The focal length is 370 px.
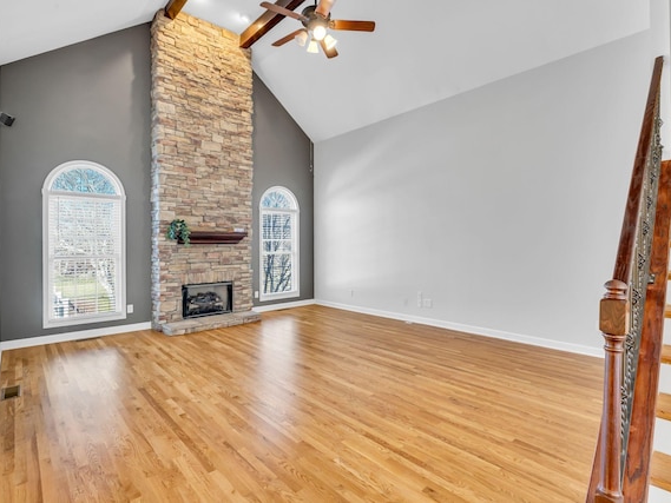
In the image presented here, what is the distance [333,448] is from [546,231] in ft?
12.3

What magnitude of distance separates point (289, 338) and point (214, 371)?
146 centimetres

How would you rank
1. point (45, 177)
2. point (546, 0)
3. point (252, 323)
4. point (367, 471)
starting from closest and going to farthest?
point (367, 471)
point (546, 0)
point (45, 177)
point (252, 323)

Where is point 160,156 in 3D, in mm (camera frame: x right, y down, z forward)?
(-2676, -1461, 5618)

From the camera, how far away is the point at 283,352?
14.7ft

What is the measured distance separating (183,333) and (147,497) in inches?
144

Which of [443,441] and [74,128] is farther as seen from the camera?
[74,128]

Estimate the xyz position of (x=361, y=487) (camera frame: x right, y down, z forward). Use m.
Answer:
(0.14, 1.29, 2.02)

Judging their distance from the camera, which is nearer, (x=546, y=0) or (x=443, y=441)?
(x=443, y=441)

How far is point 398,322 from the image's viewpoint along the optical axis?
611 cm

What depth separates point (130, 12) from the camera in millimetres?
5089

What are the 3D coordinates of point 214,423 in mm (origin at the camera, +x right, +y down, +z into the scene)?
(-905, 1280, 2730)

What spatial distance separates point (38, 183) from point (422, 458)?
5.62 metres

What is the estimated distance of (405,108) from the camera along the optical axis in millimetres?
6124

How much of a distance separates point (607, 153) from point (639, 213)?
3.42 m

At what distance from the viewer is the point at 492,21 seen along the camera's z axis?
4.44 m

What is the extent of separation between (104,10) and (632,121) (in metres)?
6.33

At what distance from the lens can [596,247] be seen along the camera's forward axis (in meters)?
4.21

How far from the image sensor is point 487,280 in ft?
16.9

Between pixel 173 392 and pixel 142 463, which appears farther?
pixel 173 392

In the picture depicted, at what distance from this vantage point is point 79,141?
5176 millimetres

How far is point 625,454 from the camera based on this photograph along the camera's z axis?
140cm

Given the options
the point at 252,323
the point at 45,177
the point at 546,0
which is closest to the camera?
the point at 546,0
